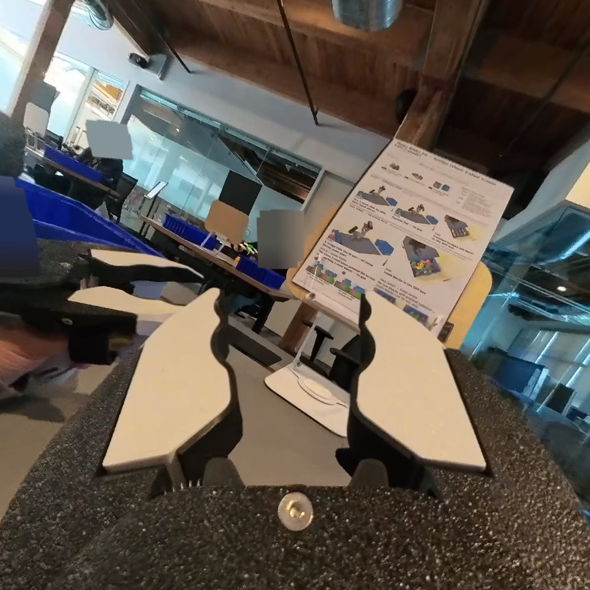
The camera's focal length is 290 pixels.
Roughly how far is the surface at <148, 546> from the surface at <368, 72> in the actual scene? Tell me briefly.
4.57 meters or so.
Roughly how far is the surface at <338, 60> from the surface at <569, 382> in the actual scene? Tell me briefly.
5.92 meters or so.
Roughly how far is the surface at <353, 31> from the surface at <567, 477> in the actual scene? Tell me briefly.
4.47 meters or so.
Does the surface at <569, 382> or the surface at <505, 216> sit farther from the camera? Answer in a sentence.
It would be the surface at <569, 382>.
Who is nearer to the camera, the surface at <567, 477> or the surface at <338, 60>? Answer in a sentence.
The closer one is the surface at <567, 477>.
